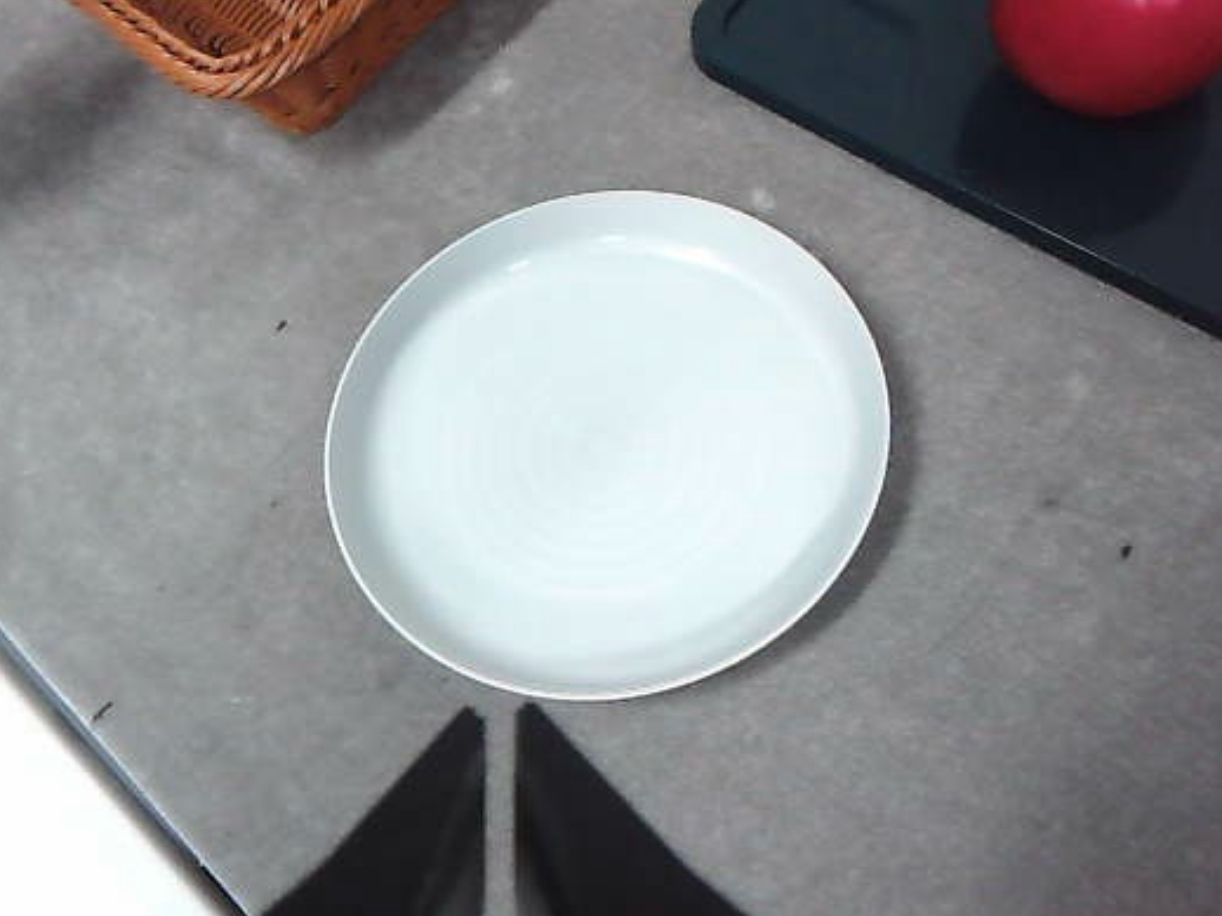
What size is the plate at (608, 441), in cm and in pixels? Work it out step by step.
Real size ~ 18.4 cm
Edge pixels: (326, 445), (888, 445)
Apparent size = 888 - 326 = 562 px
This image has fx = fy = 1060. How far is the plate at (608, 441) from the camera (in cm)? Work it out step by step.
Depth = focal length * real size / apparent size = 1060 * 18.4 / 562 = 34.7 cm
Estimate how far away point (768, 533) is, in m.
0.335
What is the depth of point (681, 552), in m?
0.340
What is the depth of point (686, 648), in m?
0.323
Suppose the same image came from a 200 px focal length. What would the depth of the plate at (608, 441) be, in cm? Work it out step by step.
Depth = focal length * real size / apparent size = 200 * 18.4 / 562 = 6.5 cm
